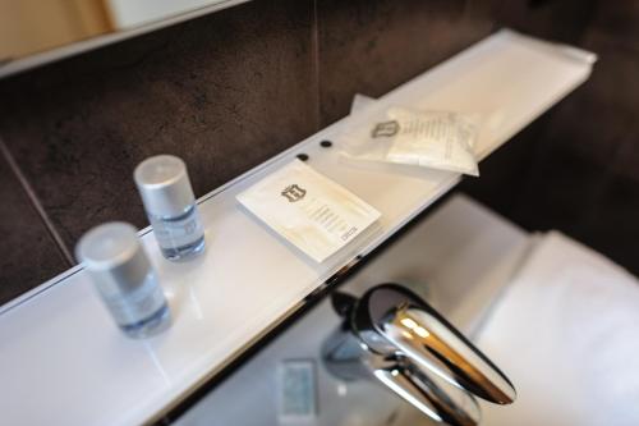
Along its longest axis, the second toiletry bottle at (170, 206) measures 54 millimeters.
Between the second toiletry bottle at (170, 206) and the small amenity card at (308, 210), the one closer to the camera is the second toiletry bottle.
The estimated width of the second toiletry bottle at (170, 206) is 25 millimeters.
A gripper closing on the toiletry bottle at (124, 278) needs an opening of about 27 millimeters.
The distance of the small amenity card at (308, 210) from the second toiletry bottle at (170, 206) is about 86 millimeters.
